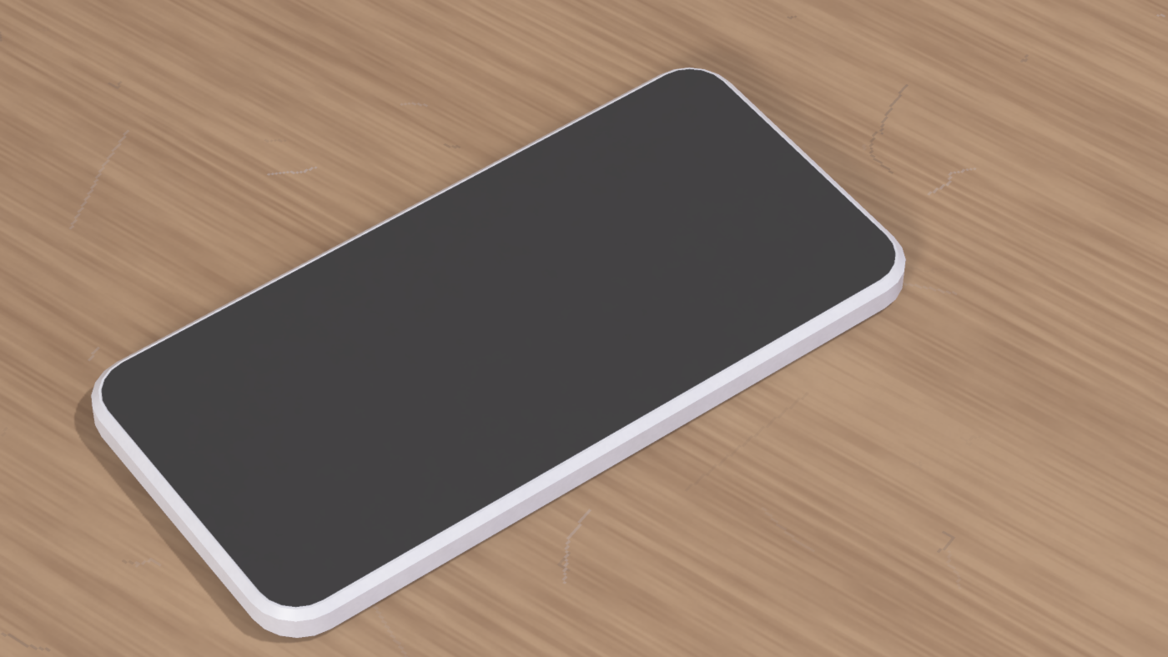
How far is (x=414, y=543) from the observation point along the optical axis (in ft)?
2.103

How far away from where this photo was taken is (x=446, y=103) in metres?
0.723

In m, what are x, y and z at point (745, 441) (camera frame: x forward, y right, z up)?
(0.667, 0.030, -0.021)

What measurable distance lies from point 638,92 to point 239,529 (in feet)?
0.434

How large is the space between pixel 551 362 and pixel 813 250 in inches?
2.28

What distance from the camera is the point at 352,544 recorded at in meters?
0.641

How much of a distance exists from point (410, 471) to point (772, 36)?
141mm

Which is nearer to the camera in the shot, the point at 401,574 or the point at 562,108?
the point at 401,574

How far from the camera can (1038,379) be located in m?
0.677

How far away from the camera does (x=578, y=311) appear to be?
67.7cm

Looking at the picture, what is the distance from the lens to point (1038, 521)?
0.656 m

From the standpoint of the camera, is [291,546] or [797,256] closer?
[291,546]

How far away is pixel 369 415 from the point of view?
660 mm

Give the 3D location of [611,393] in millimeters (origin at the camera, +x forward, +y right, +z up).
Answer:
(664, 5, -12)

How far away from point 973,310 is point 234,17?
0.168 meters

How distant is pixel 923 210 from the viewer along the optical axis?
2.314 ft

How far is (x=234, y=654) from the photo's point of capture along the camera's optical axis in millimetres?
635

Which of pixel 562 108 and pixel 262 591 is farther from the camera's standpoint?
pixel 562 108

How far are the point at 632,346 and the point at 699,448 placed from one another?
23 millimetres

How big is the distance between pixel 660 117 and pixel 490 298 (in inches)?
2.30

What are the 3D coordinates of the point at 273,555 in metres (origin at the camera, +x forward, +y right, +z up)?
(0.639, -0.056, -0.041)
